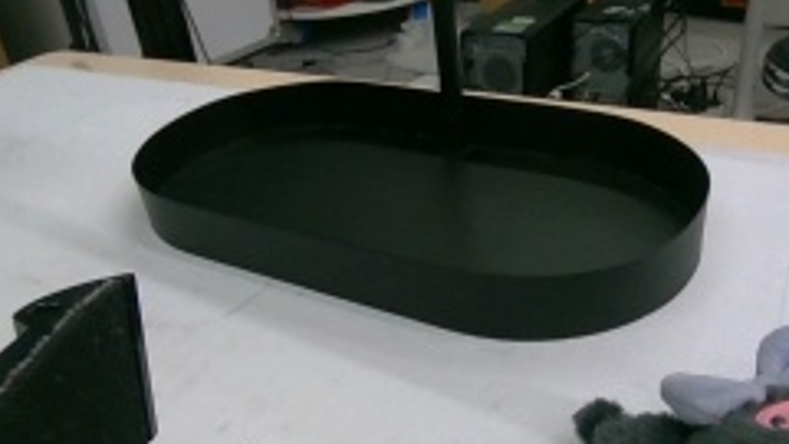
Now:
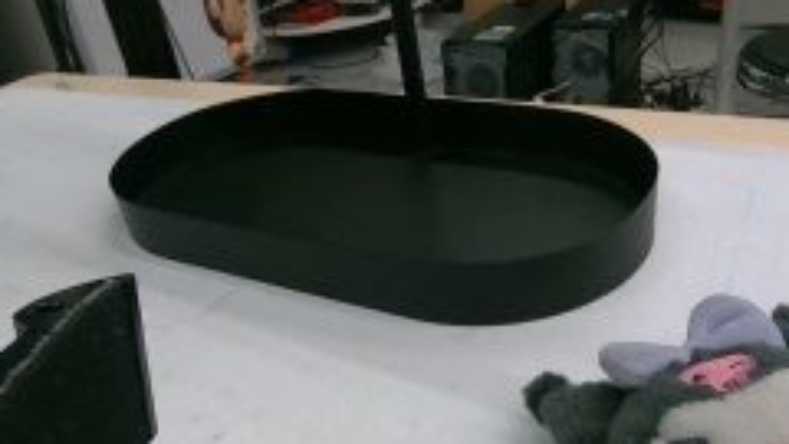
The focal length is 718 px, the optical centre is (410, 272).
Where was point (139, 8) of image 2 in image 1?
out of view
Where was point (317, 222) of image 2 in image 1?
[346, 221]
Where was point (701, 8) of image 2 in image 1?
[723, 6]
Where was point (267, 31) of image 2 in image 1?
[282, 14]
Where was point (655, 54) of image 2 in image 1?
[676, 51]
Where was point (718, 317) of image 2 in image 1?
out of view
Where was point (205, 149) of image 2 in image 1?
[229, 139]
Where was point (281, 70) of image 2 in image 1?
[293, 54]
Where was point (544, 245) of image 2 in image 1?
[585, 255]
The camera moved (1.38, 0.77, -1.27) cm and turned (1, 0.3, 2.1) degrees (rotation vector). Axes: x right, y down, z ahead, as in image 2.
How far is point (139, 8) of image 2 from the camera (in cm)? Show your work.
Same point in image 1: out of view, so can't triangulate
Depth by eye: about 134.4 cm
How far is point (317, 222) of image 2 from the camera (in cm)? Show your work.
Same point in image 1: (346, 221)
Lens distortion: small
Corrected for the turn = (346, 221) rotated by (-1, -0.3, -2.1) degrees = (341, 236)
Parallax in x = 341 - 317 = 24 px
Pixels from centre = 341 - 410 = -69 px
Depth = (focal length * move right - pixels from centre * move ahead) / parallax = (718 * 1.38 - (-69) * (-1.27)) / 24 = (990.84 - 87.63) / 24 = 903.21 / 24 = 37.6 cm
